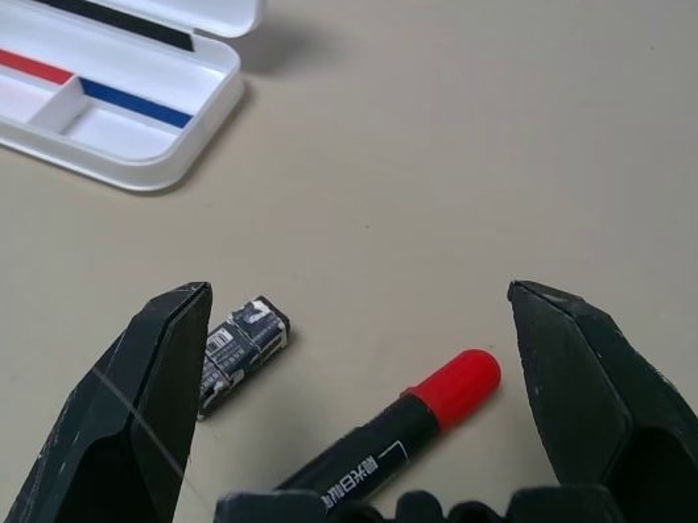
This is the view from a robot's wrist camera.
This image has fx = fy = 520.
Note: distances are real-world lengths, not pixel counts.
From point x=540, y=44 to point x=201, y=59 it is 19.7 centimetres.
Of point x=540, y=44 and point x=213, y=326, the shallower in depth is point x=213, y=326.
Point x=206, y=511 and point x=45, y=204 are 13.5 centimetres apart.
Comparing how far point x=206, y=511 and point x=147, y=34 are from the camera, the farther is point x=147, y=34.
